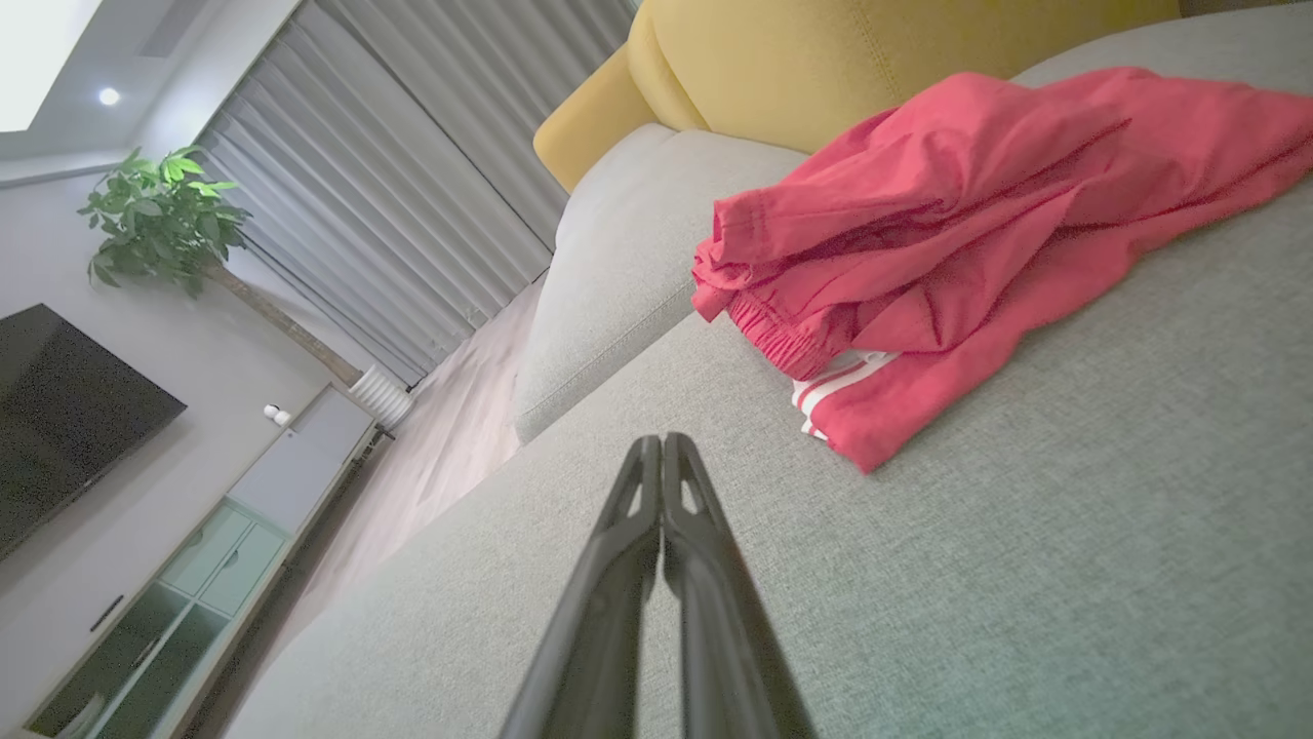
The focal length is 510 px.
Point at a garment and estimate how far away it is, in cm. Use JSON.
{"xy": [976, 245], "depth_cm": 18.6}
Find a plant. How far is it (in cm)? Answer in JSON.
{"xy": [159, 216], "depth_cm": 259.9}
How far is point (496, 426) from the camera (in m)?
1.932
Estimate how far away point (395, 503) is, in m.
2.149
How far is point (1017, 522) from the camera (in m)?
0.154
